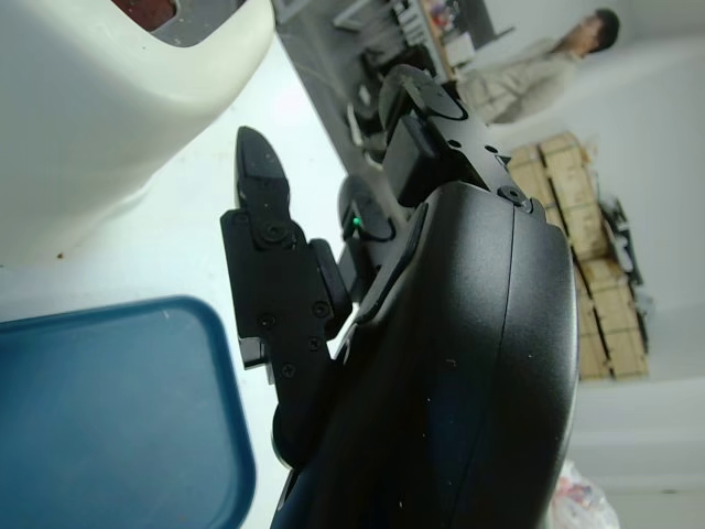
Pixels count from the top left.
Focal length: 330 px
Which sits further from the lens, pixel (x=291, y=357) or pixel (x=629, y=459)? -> pixel (x=629, y=459)
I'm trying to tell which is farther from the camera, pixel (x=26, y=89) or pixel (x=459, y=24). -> pixel (x=459, y=24)
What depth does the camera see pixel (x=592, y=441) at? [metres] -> 3.39 m
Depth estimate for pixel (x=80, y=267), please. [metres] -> 0.21 m
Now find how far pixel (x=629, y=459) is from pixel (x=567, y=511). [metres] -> 3.11 m
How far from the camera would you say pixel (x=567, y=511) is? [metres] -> 1.24 m
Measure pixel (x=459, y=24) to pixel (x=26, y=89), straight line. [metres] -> 3.33 m
